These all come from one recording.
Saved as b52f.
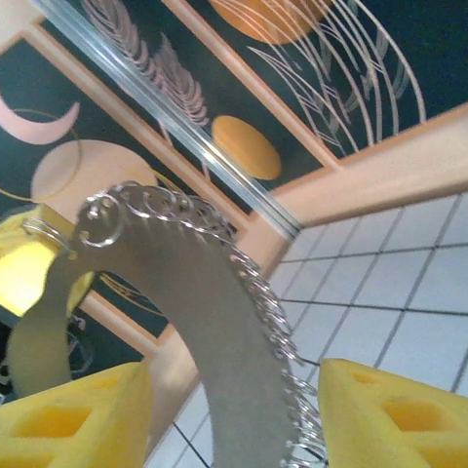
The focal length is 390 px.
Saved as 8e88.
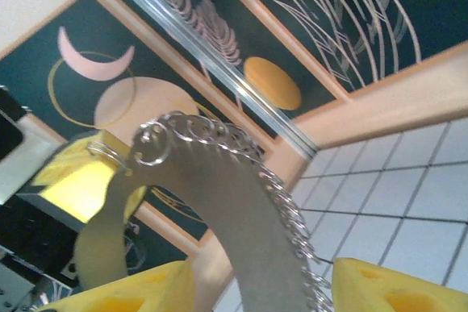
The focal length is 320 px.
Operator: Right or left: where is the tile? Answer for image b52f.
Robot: right
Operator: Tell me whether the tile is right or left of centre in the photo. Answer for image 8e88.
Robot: right
